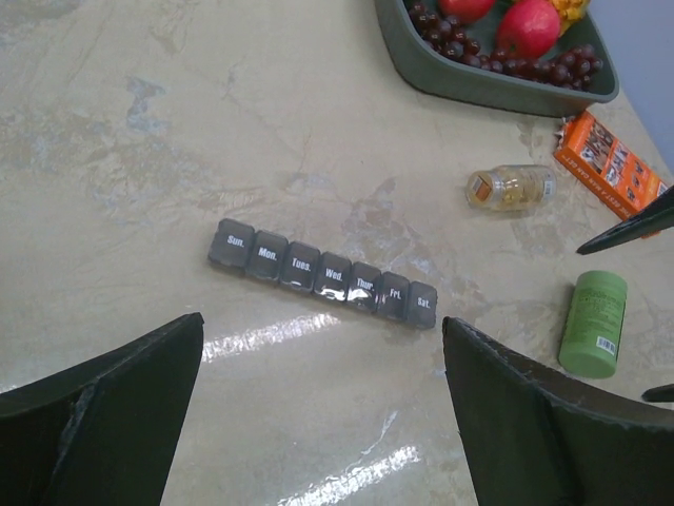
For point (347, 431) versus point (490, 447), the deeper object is point (347, 431).
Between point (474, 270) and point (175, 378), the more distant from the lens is point (474, 270).
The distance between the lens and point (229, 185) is 0.359 metres.
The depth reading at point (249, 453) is 0.290 metres.
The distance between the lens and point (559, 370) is 0.423 metres.
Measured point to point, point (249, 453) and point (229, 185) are 0.217 metres apart.
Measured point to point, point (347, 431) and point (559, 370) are 0.245 metres apart.
